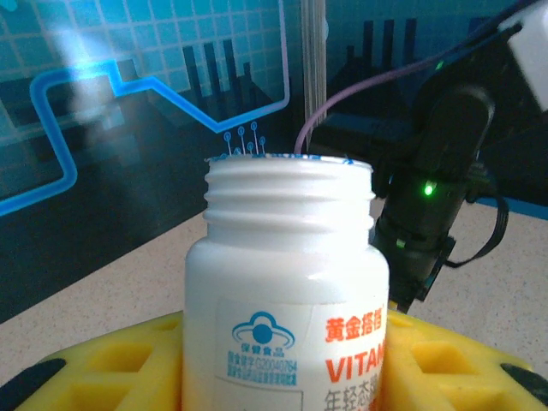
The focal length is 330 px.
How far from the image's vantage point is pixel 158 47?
51.1 cm

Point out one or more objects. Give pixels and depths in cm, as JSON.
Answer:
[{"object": "uncapped white plastic pill bottle", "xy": [287, 283], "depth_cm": 5.3}]

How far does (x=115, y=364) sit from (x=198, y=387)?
23 mm

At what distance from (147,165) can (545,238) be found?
0.631 meters

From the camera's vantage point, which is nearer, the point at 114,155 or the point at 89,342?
the point at 89,342

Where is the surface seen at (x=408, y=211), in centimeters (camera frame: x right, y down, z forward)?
(10.4, 0.5, 25.7)

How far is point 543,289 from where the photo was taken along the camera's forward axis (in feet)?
1.363

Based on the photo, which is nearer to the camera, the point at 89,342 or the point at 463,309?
the point at 89,342

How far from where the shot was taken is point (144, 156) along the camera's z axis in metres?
0.542

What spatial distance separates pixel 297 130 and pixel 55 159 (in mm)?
523

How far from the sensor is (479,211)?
57.5 cm

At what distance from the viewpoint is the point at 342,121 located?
0.272m

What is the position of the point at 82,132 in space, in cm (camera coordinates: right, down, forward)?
(-26.8, -10.2, 46.4)

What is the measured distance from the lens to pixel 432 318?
39.5 cm

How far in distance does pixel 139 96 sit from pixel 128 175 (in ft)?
0.405

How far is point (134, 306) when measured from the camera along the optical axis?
457mm

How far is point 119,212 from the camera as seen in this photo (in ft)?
1.758
